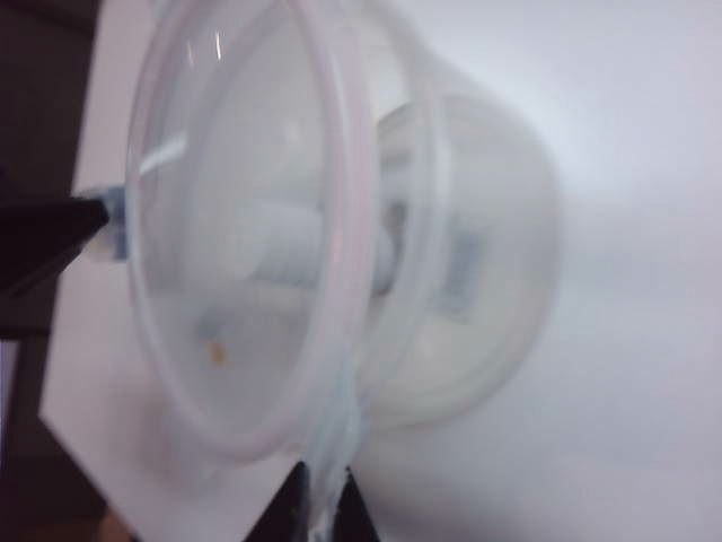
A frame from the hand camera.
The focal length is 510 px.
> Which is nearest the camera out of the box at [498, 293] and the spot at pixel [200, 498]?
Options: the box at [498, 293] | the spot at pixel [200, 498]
the box at [498, 293]
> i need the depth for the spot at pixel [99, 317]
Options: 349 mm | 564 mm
564 mm
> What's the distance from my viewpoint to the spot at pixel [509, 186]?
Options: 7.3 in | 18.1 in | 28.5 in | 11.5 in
7.3 in
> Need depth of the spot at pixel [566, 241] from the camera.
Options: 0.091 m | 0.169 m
0.169 m
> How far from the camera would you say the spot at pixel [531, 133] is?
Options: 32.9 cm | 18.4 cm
18.4 cm
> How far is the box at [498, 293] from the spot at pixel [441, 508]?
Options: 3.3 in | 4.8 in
3.3 in
